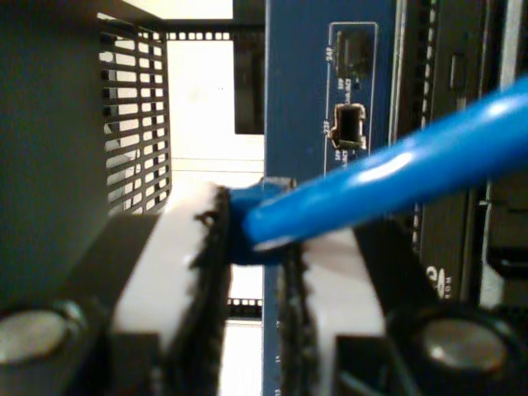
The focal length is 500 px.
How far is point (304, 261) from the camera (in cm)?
7.8
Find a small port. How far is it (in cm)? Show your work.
Location: (347, 136)
Edge pixels: (347, 104), (347, 148)
Span in pixels = 148 − 104 = 44 px
Actual span ≈ 1.6 cm
Depth = focal length × actual span ÷ span in pixels = 500 × 1.6 ÷ 44 = 18.2 cm
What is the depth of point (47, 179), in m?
0.331
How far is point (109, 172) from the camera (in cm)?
42.6
